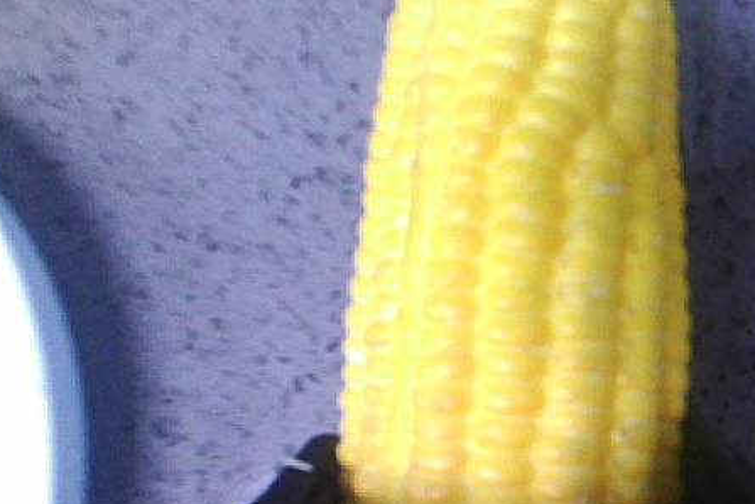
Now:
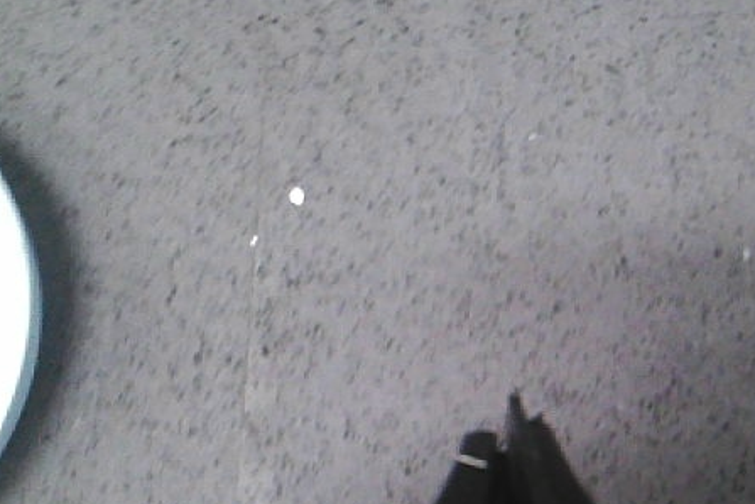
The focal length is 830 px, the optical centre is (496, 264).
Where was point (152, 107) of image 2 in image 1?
[262, 121]
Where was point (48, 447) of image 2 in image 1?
out of view
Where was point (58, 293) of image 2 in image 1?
[109, 436]
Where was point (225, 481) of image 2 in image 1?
out of view
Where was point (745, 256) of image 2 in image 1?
out of view
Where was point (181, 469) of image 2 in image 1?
out of view
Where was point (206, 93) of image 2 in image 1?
[349, 100]
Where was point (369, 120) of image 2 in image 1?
hidden
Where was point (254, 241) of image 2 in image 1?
hidden
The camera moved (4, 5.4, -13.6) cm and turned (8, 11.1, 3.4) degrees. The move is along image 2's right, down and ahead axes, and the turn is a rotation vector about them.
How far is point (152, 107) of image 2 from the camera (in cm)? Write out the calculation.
Match in image 1: (262, 121)
Lens distortion: small
Corrected for the turn = (262, 121) rotated by (-8, -11.1, -3.4) degrees = (75, 252)
Shift in y = 252 - 107 = 145 px
Pixels from centre = 252 - 264 = -12 px
Depth = (focal length × move down - pixels from centre × move ahead) / shift = (830 × 5.4 - (-12) × (-13.6)) / 145 = (4482 - 163.2) / 145 = 4318.8 / 145 = 29.8 cm
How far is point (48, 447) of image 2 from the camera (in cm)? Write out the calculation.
Match in image 1: out of view, so can't triangulate
Estimated depth ≈ 27.1 cm
